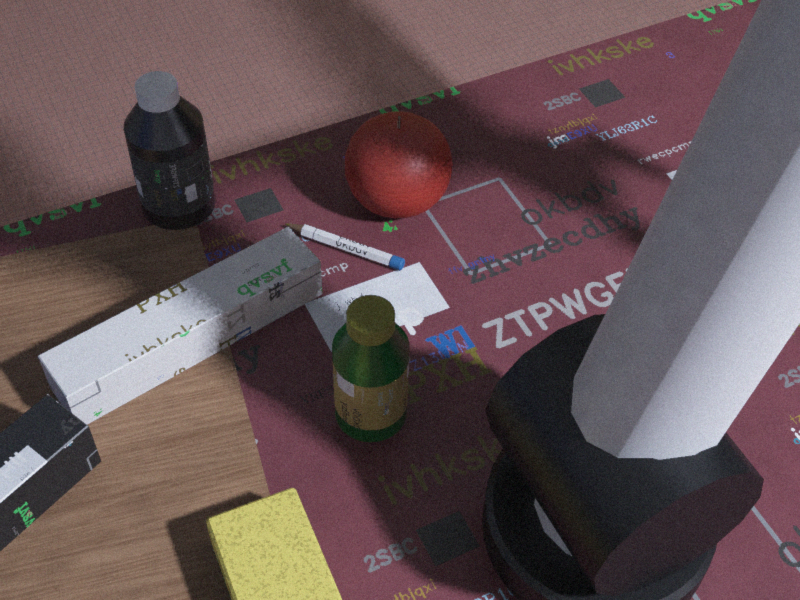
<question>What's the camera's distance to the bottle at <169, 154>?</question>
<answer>I'd say 0.803 metres.</answer>
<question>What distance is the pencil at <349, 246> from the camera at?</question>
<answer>Depth: 0.846 metres.</answer>
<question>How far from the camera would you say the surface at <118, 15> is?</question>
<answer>Approximately 2.054 metres.</answer>
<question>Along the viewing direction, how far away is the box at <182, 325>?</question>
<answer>Somewhere near 0.755 metres.</answer>
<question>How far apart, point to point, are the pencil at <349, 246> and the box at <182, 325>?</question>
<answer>0.153 metres or so.</answer>
